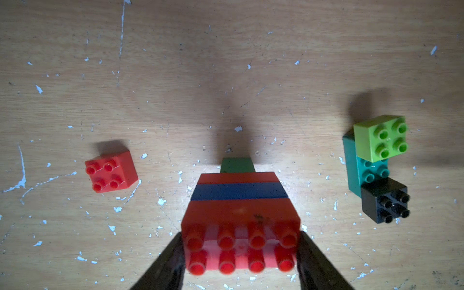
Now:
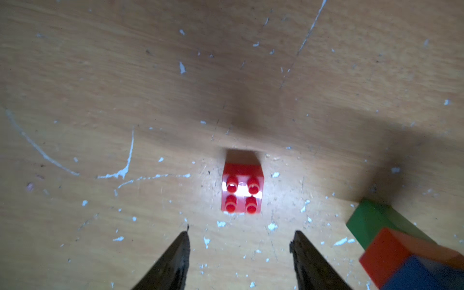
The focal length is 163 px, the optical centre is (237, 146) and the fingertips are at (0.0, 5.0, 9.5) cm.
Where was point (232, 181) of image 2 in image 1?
[90, 165]
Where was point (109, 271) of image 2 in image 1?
[40, 277]
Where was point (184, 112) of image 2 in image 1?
[53, 122]
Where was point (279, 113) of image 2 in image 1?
[125, 105]
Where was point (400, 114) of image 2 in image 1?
[218, 84]
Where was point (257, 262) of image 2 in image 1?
[163, 238]
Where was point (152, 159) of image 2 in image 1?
[42, 166]
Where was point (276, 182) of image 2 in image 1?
[147, 162]
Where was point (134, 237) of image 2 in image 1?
[50, 239]
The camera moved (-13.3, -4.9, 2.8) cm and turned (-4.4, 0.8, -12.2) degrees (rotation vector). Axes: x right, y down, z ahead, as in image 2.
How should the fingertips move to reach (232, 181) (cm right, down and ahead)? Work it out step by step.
Same point in image 1: (90, 165)
Lens distortion: small
Corrected for the turn = (90, 165) rotated by (4.4, -0.8, 12.2) degrees = (86, 121)
Disparity in x = 86 - 232 = -146 px
Pixels from centre = 86 - 237 = -151 px
Depth = (focal length * move right - pixels from centre * move ahead) / disparity = (163 * (-13.3) - (-151) * 2.8) / (-146) = (-2167.9 - (-422.8)) / (-146) = -1745.1 / (-146) = 12.0 cm
Right of the camera ~ -0.4 cm
Down from the camera ~ 2.4 cm
From the fingertips = (right, down, depth) - fingertips = (-0.4, 2.4, 12.0) - (0.0, 5.0, 9.5) = (-0.4, -2.6, 2.5) cm
Would closing now pinch that exact spot? no
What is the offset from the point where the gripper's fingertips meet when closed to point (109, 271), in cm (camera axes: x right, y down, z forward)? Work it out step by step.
Same point in image 1: (40, 277)
Lens distortion: small
Corrected for the turn = (40, 277) rotated by (4.4, -0.8, 12.2) degrees = (22, 217)
Disparity in x = 22 - 109 = -87 px
Pixels from centre = 22 - 237 = -215 px
Depth = (focal length * move right - pixels from centre * move ahead) / disparity = (163 * (-13.3) - (-215) * 2.8) / (-87) = (-2167.9 - (-602)) / (-87) = -1565.9 / (-87) = 18.0 cm
Right of the camera ~ -14.2 cm
Down from the camera ~ 13.0 cm
From the fingertips = (right, down, depth) - fingertips = (-14.2, 13.0, 18.0) - (0.0, 5.0, 9.5) = (-14.2, 8.0, 8.5) cm
Would closing now pinch that exact spot? no
